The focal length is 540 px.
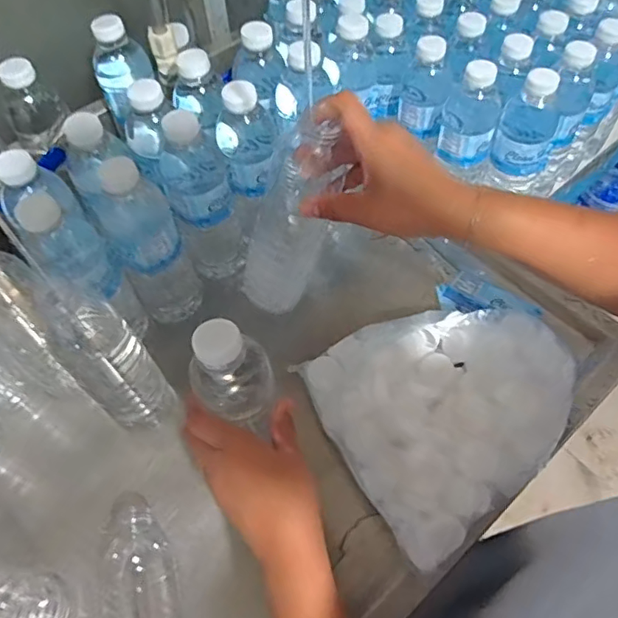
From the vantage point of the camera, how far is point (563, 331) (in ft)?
1.88

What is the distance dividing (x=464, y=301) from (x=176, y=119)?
0.35 metres

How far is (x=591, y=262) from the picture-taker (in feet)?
1.21

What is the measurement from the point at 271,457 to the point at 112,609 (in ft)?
0.68

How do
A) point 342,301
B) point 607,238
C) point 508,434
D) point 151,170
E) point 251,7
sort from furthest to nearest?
1. point 251,7
2. point 342,301
3. point 151,170
4. point 508,434
5. point 607,238

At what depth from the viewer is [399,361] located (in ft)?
1.54

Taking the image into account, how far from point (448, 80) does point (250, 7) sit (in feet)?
0.95

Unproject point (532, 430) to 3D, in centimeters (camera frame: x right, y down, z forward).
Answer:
(18.5, 10.0, 44.5)

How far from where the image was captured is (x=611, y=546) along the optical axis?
0.30 metres

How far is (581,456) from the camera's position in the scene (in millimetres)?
1325

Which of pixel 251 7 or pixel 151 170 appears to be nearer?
pixel 151 170

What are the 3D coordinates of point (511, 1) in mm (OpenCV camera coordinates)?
(229, -349, 608)

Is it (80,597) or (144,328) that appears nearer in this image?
(80,597)

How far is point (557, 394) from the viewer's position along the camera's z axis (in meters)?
0.46

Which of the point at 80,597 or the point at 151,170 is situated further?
the point at 151,170

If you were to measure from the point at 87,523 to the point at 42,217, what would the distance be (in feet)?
0.90

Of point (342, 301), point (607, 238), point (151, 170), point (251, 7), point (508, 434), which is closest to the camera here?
point (607, 238)

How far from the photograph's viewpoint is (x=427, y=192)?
0.38 m

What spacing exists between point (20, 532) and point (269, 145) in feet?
1.43

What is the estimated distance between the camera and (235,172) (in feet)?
1.73

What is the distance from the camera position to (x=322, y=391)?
51.0 cm

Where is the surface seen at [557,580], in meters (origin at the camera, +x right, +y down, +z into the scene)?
(0.146, 0.160, 0.315)

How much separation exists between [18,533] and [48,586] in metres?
0.07
